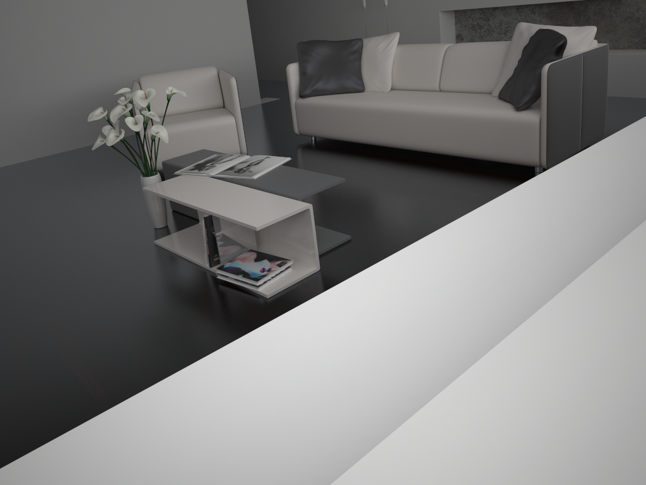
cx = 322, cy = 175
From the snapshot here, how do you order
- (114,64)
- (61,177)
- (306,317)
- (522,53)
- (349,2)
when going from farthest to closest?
(349,2) > (114,64) > (61,177) > (522,53) > (306,317)

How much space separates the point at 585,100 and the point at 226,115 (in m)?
2.48

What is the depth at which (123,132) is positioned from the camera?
276 cm

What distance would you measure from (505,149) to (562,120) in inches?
13.9

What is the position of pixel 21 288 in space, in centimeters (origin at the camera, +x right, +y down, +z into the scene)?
(-141, 53, 260)

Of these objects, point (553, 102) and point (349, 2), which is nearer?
point (553, 102)

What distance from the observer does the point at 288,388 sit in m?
0.38

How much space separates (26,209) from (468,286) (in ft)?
12.9

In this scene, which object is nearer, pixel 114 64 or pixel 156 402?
pixel 156 402

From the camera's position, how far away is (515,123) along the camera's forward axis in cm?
326

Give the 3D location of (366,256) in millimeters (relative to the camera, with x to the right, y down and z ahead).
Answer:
(196, 367, 2523)

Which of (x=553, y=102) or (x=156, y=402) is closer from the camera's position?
(x=156, y=402)

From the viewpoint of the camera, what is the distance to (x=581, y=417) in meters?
0.25

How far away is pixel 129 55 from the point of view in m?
5.73

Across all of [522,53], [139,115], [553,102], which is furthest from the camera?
[522,53]

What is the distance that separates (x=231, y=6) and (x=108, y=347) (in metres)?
5.10

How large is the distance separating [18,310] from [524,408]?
261cm

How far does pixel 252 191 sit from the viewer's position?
2.60 m

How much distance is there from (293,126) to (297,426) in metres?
4.44

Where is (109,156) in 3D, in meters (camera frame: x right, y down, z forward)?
(-1.93, -0.17, 5.02)

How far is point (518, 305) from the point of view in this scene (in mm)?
448

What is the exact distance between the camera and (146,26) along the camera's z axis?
5.80m

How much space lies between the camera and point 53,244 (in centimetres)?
310
